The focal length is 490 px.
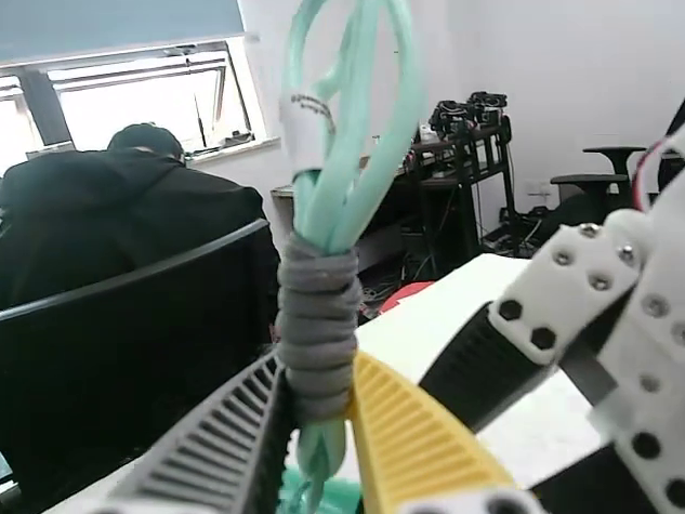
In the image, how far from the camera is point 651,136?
1.978m

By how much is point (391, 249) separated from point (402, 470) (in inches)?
93.30

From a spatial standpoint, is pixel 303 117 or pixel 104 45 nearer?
pixel 303 117

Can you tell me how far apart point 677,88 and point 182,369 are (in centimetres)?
205.6

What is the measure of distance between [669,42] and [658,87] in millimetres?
162

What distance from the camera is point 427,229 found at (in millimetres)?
2012

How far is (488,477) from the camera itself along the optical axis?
0.081 meters

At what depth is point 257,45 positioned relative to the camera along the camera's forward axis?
215.3 cm

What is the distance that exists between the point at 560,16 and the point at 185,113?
1.625 m

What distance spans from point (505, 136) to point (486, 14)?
0.711m

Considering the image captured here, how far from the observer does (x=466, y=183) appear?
1860 millimetres

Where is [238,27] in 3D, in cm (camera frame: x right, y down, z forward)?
(-43.2, -95.4, 204.2)

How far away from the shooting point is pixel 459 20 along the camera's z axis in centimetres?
236.5

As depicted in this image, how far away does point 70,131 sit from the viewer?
1829 millimetres

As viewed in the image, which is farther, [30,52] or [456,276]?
[30,52]

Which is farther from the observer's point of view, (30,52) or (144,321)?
(30,52)

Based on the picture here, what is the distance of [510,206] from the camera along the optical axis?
82.34 inches

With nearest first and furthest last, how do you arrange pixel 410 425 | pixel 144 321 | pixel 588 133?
pixel 410 425
pixel 144 321
pixel 588 133

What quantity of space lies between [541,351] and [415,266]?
209.0 centimetres

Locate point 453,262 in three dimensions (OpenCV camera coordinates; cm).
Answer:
(48.2, 2.3, 211.4)

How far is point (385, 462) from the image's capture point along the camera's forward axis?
9.1cm

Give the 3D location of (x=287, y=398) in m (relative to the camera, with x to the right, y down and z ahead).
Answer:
(-0.013, 0.033, 0.115)

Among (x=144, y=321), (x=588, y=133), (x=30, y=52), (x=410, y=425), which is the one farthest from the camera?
(x=588, y=133)
